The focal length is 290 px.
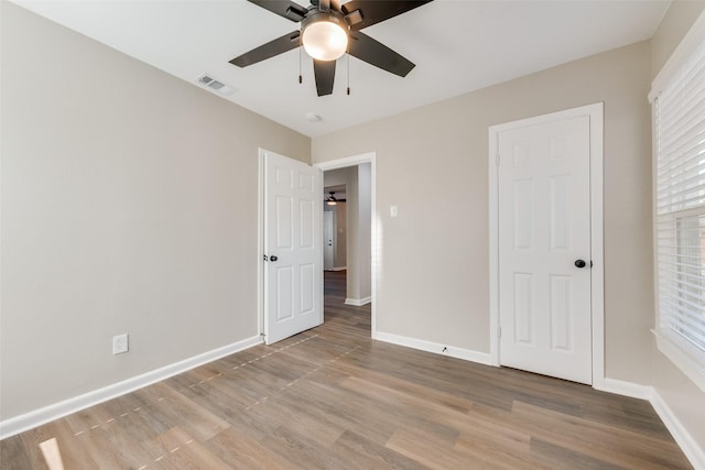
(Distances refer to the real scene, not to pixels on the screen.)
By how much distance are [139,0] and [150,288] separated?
1878 millimetres

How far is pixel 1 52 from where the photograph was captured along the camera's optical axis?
5.38 feet

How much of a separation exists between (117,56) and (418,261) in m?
2.92

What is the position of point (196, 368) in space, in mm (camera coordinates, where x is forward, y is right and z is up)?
(2496, -1335, -1142)

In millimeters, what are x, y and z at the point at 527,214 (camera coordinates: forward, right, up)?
(2363, 1416, 170)

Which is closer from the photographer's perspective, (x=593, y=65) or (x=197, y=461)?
(x=197, y=461)

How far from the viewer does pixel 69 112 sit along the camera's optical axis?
73.9 inches

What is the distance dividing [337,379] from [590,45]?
3.02m

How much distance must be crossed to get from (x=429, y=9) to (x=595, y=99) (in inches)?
56.3

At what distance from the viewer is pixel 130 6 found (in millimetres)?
1685

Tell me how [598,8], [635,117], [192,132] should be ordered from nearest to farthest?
[598,8] → [635,117] → [192,132]

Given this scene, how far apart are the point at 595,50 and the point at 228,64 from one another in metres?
2.66

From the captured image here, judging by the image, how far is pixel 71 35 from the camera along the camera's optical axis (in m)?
1.88

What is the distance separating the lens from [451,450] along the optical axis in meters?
1.52

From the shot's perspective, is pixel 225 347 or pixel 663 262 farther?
pixel 225 347

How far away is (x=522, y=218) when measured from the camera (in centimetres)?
238

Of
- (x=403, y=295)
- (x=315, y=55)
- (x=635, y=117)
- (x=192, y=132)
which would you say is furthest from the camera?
(x=403, y=295)

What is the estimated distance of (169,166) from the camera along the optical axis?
2.36m

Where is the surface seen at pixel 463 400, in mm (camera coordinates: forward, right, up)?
(1984, 754, -1125)

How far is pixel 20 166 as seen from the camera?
1.69 m

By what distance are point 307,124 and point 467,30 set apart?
1947 millimetres

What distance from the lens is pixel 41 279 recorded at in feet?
5.76

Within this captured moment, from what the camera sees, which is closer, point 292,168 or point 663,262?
point 663,262
